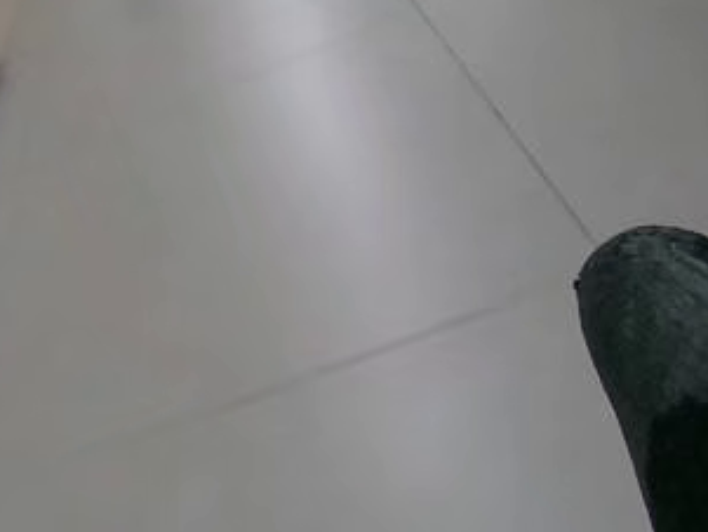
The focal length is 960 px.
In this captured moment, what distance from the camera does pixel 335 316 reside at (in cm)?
84.3

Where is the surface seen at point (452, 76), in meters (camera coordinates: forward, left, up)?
(1.063, -0.107, 0.207)

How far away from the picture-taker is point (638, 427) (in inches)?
3.71

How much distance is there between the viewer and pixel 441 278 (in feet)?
2.75

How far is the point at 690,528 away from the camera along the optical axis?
0.09 meters

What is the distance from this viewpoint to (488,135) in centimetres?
95.5

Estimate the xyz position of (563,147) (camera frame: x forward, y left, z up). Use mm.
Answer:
(904, -188, 109)

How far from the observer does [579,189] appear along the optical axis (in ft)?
2.83

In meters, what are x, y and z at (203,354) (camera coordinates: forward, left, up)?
(0.854, 0.134, -0.080)

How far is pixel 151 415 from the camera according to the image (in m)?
0.82

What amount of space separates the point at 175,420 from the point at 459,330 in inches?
9.78

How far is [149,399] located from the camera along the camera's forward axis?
833 mm

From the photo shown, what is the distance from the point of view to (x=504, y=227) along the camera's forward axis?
85.6 cm
